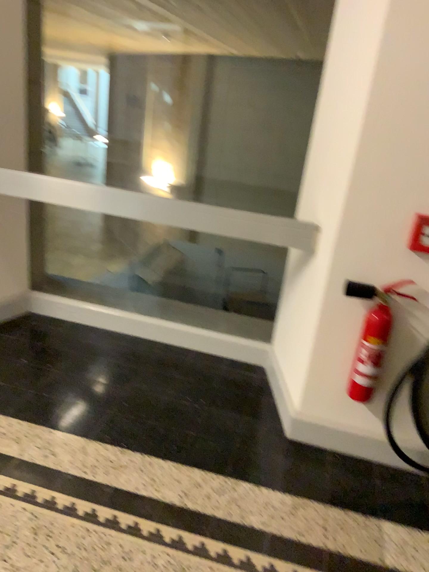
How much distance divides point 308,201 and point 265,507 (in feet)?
4.15

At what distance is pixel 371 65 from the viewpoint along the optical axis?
164 cm

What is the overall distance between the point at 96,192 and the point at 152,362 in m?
0.98

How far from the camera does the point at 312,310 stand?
200 centimetres

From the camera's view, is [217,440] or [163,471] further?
[217,440]

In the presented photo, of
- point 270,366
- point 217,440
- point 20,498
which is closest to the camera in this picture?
point 20,498

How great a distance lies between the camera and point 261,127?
236 cm

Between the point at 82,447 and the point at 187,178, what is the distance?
143 cm

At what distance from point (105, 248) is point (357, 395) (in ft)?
5.39

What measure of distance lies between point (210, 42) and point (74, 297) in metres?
1.69

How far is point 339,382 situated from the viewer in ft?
6.84

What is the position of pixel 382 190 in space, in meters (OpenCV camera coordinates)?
(0.62, -0.35, 1.77)

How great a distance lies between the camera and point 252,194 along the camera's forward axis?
8.16ft

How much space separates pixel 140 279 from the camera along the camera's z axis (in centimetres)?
323

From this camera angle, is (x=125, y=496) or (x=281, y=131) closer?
(x=125, y=496)

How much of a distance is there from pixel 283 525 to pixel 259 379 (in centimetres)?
93

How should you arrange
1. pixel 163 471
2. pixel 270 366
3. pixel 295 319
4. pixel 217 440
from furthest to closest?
pixel 270 366 > pixel 295 319 > pixel 217 440 > pixel 163 471

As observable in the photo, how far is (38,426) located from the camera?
205cm

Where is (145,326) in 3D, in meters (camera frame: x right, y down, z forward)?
(-0.42, 0.25, 2.86)

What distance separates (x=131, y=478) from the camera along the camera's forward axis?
1841mm

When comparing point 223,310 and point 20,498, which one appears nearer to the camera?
point 20,498

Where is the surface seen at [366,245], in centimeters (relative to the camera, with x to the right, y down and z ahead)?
(59, -15, 186)

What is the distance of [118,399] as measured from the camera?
228 centimetres
